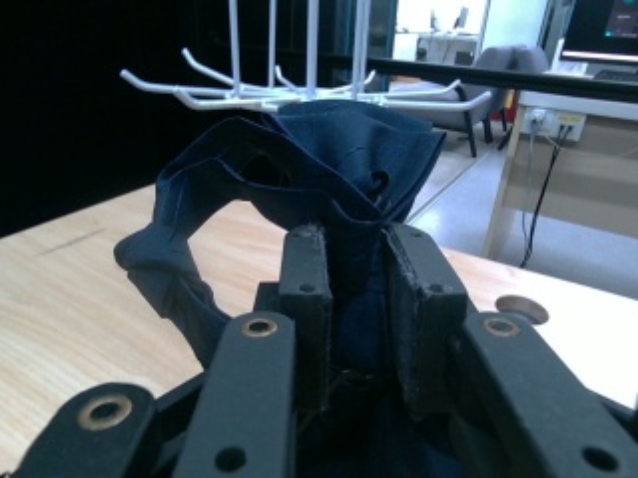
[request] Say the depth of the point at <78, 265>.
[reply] ~0.46 m.
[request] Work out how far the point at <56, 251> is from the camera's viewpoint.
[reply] ~0.49 m.
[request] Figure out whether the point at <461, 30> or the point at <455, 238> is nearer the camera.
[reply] The point at <455, 238>.
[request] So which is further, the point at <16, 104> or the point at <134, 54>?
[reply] The point at <134, 54>.
